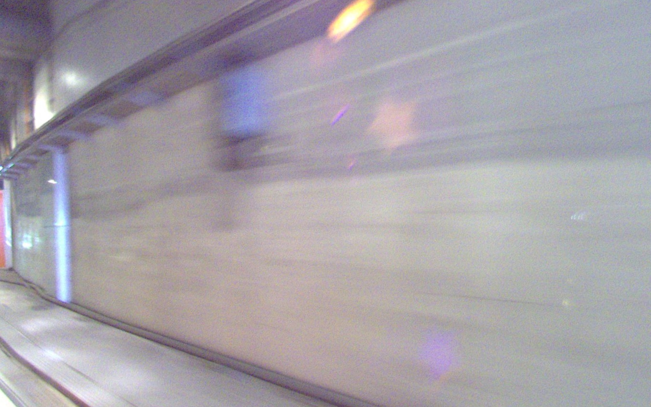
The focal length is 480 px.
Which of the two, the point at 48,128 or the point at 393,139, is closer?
the point at 393,139

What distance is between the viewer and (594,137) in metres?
2.38

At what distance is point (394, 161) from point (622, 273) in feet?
5.11

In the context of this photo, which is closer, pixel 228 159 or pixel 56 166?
pixel 228 159

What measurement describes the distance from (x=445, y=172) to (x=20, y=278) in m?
14.8

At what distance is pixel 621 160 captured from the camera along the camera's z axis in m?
2.28

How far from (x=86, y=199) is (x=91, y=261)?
3.26 feet

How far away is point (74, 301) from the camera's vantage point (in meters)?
8.90

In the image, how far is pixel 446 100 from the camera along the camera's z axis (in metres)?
2.99

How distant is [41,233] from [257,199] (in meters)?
8.60

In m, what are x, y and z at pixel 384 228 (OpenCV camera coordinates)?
(0.42, 0.17, 3.36)

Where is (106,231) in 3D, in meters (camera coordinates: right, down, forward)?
(-3.27, 0.40, 7.40)

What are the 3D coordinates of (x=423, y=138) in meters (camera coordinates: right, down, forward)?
(0.65, -0.42, 3.13)

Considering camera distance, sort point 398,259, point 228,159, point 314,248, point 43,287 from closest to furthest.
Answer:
point 398,259, point 314,248, point 228,159, point 43,287

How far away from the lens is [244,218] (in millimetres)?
4602

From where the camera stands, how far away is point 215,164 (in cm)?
500

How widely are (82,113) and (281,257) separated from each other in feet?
13.7

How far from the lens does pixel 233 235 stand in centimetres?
475

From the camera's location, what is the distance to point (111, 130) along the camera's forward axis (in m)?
7.21

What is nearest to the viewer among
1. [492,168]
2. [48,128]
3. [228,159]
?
[492,168]

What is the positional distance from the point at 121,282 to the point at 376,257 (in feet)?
15.8

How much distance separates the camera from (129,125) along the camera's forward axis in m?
6.67

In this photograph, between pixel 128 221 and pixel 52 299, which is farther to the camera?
pixel 52 299
